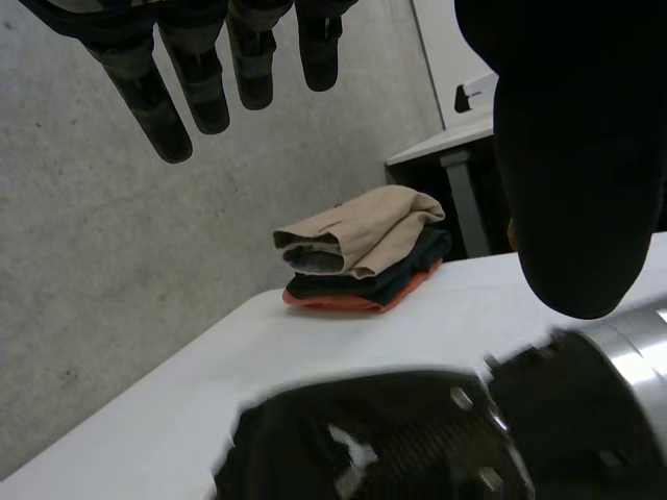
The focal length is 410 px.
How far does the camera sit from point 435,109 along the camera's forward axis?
8.410ft

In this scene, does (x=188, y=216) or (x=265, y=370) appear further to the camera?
(x=188, y=216)

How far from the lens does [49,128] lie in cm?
64.8

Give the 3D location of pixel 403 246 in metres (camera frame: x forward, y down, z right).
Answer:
(0.620, -0.011, 0.105)

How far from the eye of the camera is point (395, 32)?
213.0 centimetres

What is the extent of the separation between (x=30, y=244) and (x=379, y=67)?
1.666m

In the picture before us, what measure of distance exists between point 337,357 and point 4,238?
1.643 feet

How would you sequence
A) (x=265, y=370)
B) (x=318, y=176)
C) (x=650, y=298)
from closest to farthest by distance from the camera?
1. (x=650, y=298)
2. (x=265, y=370)
3. (x=318, y=176)

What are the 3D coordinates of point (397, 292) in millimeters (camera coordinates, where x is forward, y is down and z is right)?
(630, 59, 97)

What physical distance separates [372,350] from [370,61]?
5.236 ft

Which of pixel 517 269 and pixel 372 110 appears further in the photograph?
pixel 372 110

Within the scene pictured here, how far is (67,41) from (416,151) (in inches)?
51.53

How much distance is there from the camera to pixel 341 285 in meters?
0.634

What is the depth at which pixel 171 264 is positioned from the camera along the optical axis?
2.635 ft

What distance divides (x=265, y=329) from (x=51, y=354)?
32.3cm

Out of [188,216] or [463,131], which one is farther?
[463,131]

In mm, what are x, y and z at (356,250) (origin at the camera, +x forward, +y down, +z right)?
(578, -4, 31)

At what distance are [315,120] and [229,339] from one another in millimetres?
843

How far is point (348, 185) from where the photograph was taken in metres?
1.459

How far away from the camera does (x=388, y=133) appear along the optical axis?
184.7 cm

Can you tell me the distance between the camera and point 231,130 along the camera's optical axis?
1.002 metres

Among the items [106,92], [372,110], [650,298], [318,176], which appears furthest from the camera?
[372,110]

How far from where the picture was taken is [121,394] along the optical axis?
26.57 inches
